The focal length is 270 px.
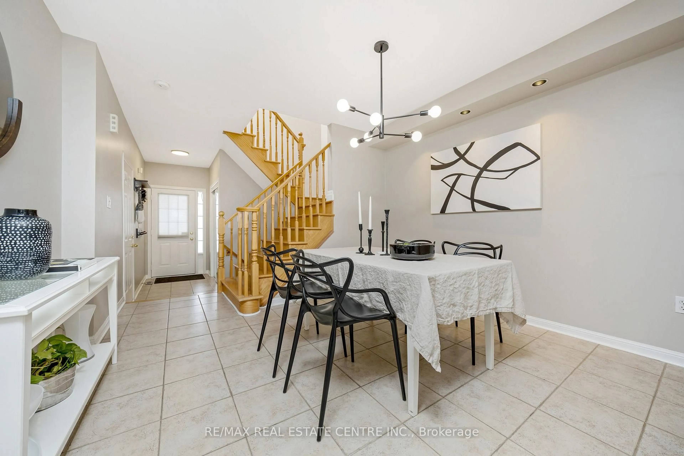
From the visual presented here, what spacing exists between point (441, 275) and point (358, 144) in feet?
8.80

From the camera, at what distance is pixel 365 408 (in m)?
1.43

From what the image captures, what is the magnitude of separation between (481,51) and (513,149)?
1002 millimetres

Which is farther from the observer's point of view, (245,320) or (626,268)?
(245,320)

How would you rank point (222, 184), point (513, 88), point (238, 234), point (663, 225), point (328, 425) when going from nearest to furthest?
point (328, 425) < point (663, 225) < point (513, 88) < point (238, 234) < point (222, 184)

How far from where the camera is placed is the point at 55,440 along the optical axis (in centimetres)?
103

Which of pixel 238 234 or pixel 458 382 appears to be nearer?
pixel 458 382

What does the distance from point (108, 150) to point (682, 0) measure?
4.42 meters

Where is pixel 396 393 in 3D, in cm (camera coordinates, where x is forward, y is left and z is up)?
(156, -32, -98)

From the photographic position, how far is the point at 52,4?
175 centimetres

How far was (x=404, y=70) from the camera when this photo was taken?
2514 millimetres

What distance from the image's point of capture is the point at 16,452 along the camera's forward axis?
2.53 feet

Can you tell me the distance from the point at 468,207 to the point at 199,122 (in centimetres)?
367

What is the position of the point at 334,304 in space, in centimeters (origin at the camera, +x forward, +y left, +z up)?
(149, 4, -43)

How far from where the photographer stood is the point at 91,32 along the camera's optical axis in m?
2.00

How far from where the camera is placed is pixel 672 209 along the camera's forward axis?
1881mm

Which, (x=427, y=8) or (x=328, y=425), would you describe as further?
(x=427, y=8)

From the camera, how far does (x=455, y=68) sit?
8.12ft

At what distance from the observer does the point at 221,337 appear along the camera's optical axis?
2.33 metres

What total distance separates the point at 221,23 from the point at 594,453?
3.23 meters

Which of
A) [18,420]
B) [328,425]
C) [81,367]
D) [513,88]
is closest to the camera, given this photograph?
[18,420]

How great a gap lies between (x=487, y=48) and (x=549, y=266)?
203cm

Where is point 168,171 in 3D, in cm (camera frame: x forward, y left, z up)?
(561, 368, 120)
